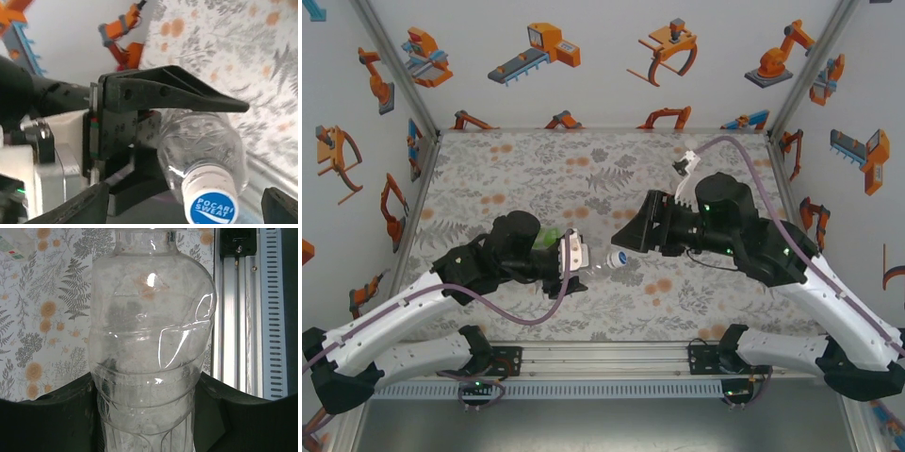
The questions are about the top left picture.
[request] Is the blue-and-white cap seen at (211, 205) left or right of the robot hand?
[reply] right
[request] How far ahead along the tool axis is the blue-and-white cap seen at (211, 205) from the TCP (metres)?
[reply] 0.009 metres
